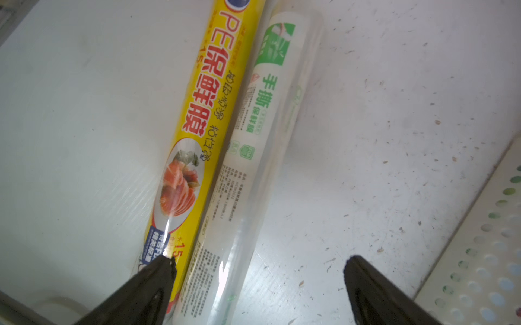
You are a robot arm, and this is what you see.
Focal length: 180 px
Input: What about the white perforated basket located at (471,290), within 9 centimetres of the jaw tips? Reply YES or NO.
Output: NO
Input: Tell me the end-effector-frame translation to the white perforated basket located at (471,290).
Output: 19.8 centimetres to the right, 9.0 centimetres down and 3.8 centimetres forward
